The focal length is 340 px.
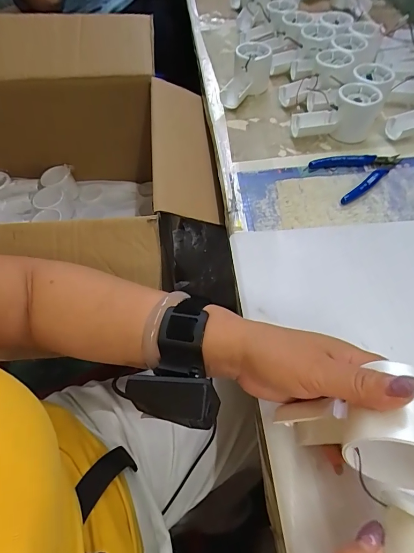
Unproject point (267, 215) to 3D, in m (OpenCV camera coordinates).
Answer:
(0.073, -0.075, 0.410)

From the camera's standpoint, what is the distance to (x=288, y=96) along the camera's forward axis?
0.52 metres

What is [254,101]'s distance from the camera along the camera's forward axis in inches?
21.78

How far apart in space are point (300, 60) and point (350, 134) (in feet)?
0.65

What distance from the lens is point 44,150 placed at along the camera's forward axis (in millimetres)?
812

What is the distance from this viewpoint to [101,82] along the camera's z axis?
0.56 metres

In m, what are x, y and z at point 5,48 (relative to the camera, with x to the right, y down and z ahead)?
(-0.385, -0.435, 0.645)

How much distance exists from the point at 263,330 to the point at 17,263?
22.7cm

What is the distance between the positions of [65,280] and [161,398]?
13.4cm

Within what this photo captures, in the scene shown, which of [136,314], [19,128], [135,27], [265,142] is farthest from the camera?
[19,128]

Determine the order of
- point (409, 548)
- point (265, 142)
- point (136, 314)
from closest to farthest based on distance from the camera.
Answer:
point (409, 548)
point (136, 314)
point (265, 142)

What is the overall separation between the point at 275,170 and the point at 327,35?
29.3 centimetres

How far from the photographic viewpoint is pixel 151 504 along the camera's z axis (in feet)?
1.20

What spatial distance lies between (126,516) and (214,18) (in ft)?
3.00

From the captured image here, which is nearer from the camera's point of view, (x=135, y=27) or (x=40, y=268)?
(x=40, y=268)

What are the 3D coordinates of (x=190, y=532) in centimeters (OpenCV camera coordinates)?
(-3.5, 52.7, 69.7)

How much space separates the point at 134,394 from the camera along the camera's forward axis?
261 mm

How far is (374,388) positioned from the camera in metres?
0.19

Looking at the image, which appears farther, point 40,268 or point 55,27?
point 55,27

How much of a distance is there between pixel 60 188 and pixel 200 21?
0.49 meters

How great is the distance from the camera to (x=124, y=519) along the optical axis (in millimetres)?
306

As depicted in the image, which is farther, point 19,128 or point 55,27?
point 19,128

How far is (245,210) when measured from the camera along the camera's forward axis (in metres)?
0.41
